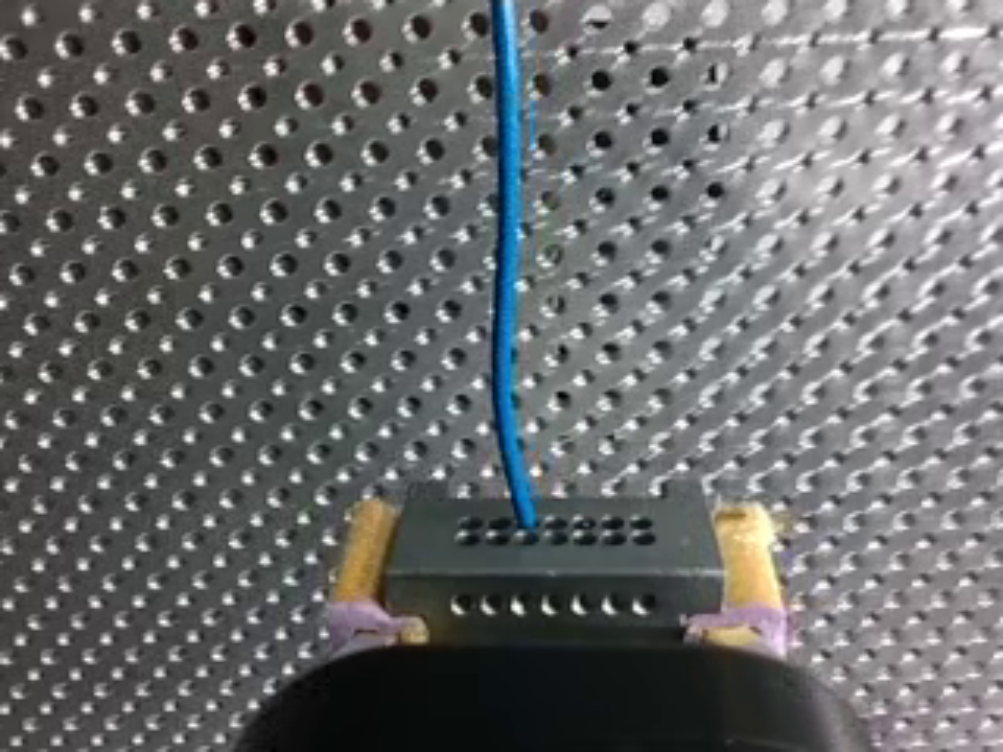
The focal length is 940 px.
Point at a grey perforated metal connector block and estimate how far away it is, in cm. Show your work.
Location: (593, 578)
Endpoints: (389, 565), (718, 561)
Size in pixels = sqrt((718 - 389)^2 + (565 - 561)^2) = 329 px
True size: about 3.9 cm
Distance = focal length * true size / size in pixels = 940 * 3.9 / 329 = 11.1 cm
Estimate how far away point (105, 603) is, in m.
0.420
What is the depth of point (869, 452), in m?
0.380
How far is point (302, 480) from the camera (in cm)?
39.2
